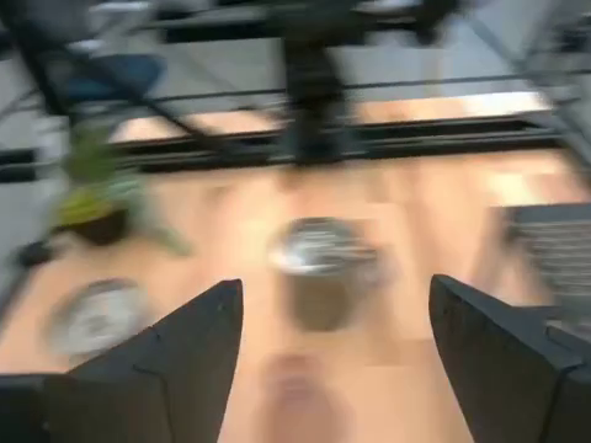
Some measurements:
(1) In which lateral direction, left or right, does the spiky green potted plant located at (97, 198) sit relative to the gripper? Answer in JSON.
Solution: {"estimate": "left"}
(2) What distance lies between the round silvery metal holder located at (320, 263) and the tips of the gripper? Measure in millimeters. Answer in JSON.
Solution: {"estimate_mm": 246}
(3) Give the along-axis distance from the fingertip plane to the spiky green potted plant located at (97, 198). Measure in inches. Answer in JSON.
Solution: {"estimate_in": 14.1}
